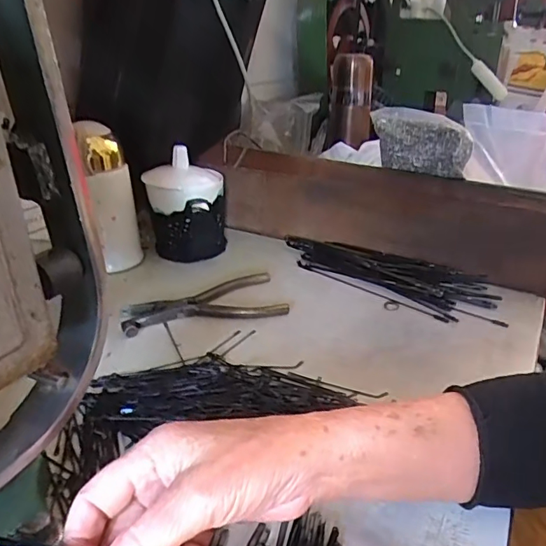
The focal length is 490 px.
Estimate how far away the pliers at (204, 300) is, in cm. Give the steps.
Edge pixels: (121, 327), (288, 303)
Actual span across the line of sight: about 17.5 cm
Apparent span = sqrt((288 - 121)^2 + (327 - 303)^2) = 169 px
Distance = focal length * actual span / apparent span = 490 * 17.5 / 169 = 50.7 cm
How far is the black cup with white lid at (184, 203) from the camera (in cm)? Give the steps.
Edge pixels: (180, 144), (180, 262)
Actual span across the line of sight: about 14.2 cm
Apparent span = 262 - 144 = 118 px
Distance = focal length * actual span / apparent span = 490 * 14.2 / 118 = 59.0 cm
